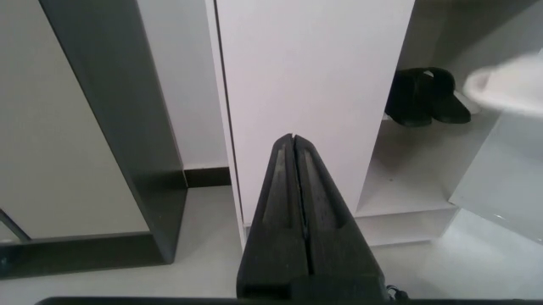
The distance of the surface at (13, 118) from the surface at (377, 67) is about 20.1 in.
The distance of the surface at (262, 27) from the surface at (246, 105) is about 4.3 in.
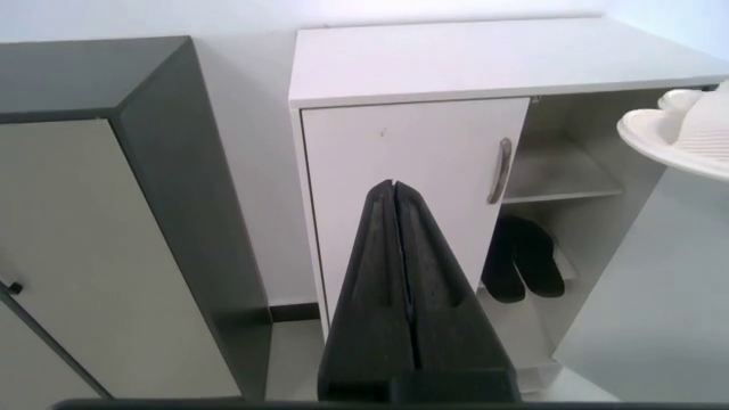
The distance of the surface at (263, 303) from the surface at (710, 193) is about 34.3 in.
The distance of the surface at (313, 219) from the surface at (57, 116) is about 11.4 in.
